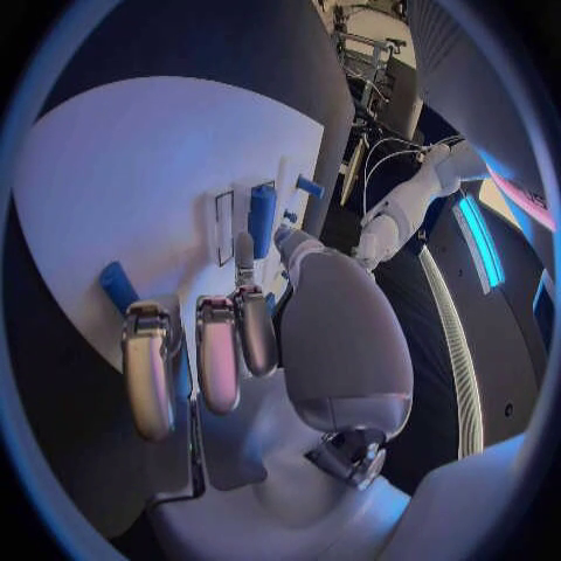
Q: Relative to the camera, is the bar at pixel column 261, row 216 nearer than the surface at column 164, row 159?
[1] Yes
[2] No
A: 2
Q: Distance of the surface at column 159, row 221 from the lens?
[1] 17 cm
[2] 8 cm
A: 2
Q: So how far away from us is the surface at column 270, row 201 in this picture?
[1] 14 cm
[2] 9 cm
A: 1
Q: What depth does the camera see the surface at column 144, row 228 at?
[1] 21 cm
[2] 35 cm
[3] 12 cm
[4] 7 cm
A: 4
Q: Depth estimate for the surface at column 174, row 281, please.
[1] 11 cm
[2] 6 cm
A: 1
